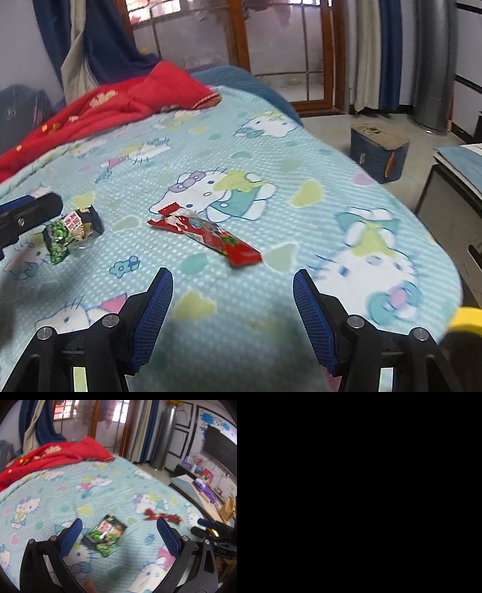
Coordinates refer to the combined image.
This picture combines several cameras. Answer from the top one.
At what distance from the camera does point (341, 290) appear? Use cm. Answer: 14.7
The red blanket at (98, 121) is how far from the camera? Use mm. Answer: 470
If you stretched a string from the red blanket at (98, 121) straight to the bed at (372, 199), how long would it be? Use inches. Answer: 21.9
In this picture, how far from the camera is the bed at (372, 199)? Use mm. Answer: 217
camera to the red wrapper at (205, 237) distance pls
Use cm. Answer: 19.1
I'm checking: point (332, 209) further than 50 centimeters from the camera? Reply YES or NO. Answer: NO
